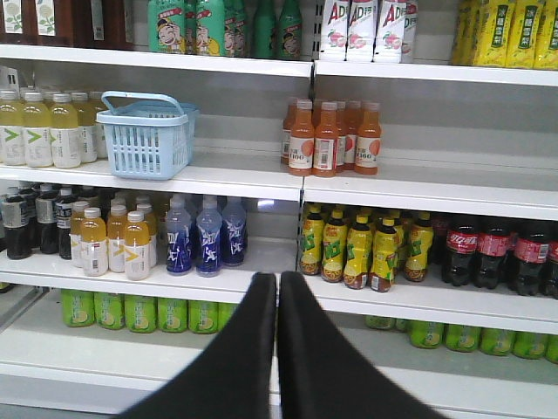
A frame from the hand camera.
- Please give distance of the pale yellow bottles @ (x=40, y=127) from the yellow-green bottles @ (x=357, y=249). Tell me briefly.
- Around 85.7 cm.
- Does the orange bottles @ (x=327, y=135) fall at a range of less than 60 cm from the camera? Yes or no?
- No.
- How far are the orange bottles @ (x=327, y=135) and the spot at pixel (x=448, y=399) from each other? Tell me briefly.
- Roughly 77.1 cm in a straight line.
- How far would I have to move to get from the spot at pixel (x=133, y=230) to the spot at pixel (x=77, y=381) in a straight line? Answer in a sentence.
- It's about 44.8 cm.
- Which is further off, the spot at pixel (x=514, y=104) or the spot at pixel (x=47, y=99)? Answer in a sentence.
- It's the spot at pixel (x=514, y=104).
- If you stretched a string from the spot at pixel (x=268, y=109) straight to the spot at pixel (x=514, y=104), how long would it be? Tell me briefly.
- Somewhere around 72.9 cm.
